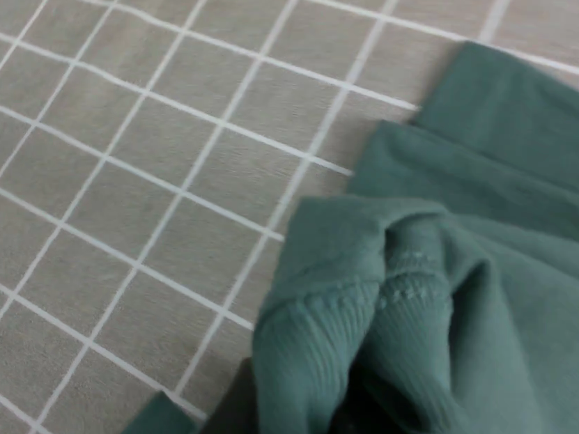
Say how far the point at [236, 81] is from the point at [518, 3]. Measure in inches. Round it.
about 5 inches
Estimate the distance from the camera to the point at [411, 373]. Measure in inches. Round it.
about 4 inches
need distance the point at [382, 141] to the point at [411, 373]
Measure in inches. Round it.
about 7 inches
Depth to the point at [382, 141], please. Measure in inches. Round it.
about 11 inches
How far back from the lens is the point at [184, 179], in inches? Round it.
about 12 inches
Straight-line distance, the point at [569, 8] to the point at [184, 179], in inches? Round it.
about 7 inches
Can you tell how far the point at [518, 3] is from the camera, in inches? Round it.
about 12 inches
Is the point at [236, 81] more than 30 inches from where the picture was taken?
no
